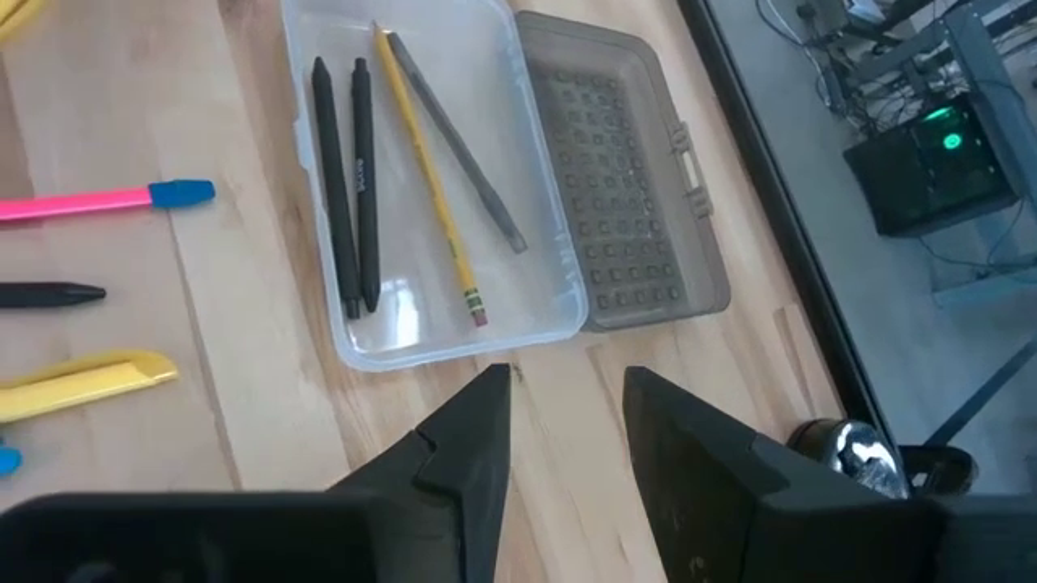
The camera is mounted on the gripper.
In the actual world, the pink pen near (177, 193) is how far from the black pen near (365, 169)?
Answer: Around 85 mm.
